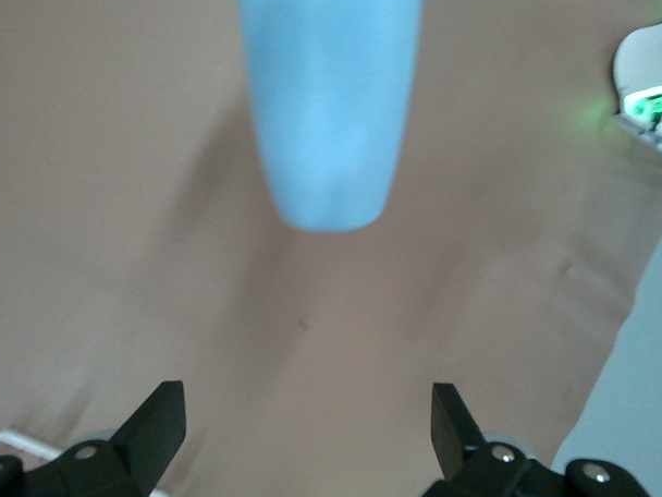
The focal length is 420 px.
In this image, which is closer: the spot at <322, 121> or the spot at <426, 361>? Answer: the spot at <322, 121>
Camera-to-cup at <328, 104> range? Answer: 24.1 cm
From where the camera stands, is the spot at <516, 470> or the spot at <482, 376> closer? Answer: the spot at <516, 470>
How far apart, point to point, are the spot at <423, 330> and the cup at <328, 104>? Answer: 48.5 cm
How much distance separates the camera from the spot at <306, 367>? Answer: 61.5 cm
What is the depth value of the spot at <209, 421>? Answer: 58.6 cm
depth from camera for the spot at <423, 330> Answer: 65.4 cm
